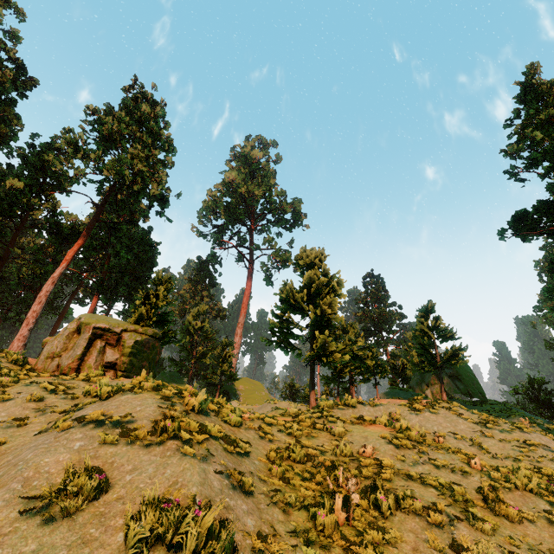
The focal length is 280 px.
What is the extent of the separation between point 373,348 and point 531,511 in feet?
41.8

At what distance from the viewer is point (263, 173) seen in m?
61.9

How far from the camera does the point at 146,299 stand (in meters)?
13.6

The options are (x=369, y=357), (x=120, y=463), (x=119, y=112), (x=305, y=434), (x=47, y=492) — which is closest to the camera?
(x=47, y=492)

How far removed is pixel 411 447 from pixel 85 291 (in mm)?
66285

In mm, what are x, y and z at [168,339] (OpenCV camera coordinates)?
(-5662, 3271, 14438)

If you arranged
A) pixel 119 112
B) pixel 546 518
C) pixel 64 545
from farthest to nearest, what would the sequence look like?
pixel 119 112 → pixel 546 518 → pixel 64 545

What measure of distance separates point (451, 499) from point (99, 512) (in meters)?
6.92

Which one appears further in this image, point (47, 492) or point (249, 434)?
point (249, 434)

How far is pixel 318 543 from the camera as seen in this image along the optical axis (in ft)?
14.3

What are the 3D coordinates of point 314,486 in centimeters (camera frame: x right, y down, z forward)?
(82, 455, 602)

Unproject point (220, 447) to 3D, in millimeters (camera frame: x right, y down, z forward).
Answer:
(-1209, 3627, 5906)

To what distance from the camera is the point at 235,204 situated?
176 ft

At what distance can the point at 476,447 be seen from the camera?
10.0 metres

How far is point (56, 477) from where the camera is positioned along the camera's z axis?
429 centimetres

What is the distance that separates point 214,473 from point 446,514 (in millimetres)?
4623

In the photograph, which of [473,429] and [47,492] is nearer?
[47,492]

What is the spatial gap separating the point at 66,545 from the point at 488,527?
6.84m

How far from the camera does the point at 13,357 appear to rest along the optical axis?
10.4 m

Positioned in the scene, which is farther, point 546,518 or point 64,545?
point 546,518

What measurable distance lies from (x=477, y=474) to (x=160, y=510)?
8.05 metres

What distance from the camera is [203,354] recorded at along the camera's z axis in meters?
39.8

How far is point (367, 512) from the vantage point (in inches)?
210
